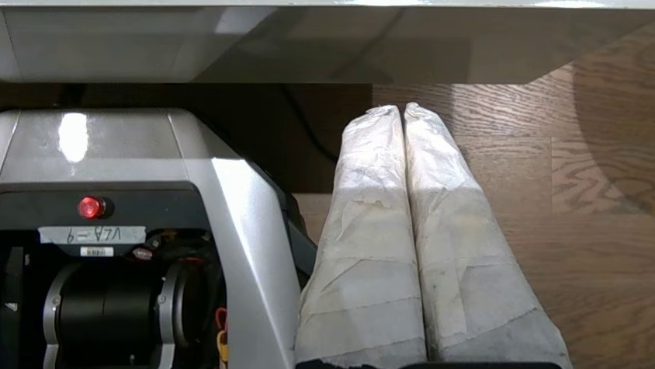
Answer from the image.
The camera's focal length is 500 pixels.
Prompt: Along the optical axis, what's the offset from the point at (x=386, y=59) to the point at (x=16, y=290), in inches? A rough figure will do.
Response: I'd say 12 in.

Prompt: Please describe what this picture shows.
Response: The picture shows two long, pale wrapped gripper fingers extending over a floor, beside a grey machine housing with exposed internal components and beneath a light-coloured surface edge.

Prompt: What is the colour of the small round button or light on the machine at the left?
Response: Bright red

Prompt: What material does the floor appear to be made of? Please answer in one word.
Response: Wood

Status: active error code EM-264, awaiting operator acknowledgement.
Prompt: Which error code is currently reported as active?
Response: The active error code is EM-264.

